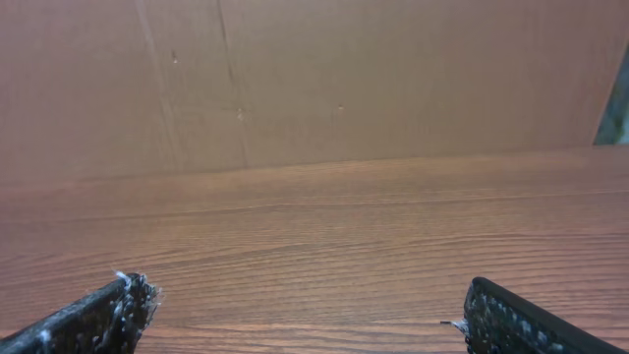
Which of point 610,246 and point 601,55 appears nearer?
point 610,246

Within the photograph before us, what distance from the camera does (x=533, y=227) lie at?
40.0cm

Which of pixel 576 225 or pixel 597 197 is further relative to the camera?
pixel 597 197

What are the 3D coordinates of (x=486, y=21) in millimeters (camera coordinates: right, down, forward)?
(290, -256, 524)

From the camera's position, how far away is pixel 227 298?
13.47 inches

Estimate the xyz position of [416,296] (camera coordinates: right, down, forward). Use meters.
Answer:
(0.105, 0.121, 0.319)

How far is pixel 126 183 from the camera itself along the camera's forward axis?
0.649m

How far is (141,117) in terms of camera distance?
0.623 meters

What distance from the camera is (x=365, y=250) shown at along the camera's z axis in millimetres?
391

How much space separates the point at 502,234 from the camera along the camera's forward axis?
394mm

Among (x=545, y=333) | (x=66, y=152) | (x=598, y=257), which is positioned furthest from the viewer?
(x=66, y=152)

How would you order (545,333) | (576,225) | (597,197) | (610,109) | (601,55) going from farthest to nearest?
(610,109), (601,55), (597,197), (576,225), (545,333)

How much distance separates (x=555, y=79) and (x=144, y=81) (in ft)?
2.443

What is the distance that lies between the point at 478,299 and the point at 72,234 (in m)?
0.578

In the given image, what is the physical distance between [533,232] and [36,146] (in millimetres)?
899

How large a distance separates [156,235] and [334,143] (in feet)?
1.152

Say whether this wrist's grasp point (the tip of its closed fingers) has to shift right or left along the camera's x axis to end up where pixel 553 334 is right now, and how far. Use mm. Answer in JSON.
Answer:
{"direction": "right", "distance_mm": 48}

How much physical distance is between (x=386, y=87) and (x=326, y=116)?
4.78 inches

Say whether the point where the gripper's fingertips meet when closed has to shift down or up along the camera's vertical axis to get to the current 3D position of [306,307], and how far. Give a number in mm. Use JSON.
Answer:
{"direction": "down", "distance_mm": 98}

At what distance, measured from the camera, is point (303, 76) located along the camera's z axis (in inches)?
22.70

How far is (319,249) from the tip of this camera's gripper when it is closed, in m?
0.312

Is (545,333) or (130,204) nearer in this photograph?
(545,333)

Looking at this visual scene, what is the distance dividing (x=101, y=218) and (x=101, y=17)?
1.146ft

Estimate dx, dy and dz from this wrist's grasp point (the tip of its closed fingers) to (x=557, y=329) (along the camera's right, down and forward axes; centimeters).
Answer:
(4.9, -0.4, -3.2)

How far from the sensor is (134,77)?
592 mm

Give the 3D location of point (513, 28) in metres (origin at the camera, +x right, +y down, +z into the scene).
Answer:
(0.336, -0.246, 0.526)

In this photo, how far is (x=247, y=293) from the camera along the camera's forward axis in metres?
0.345
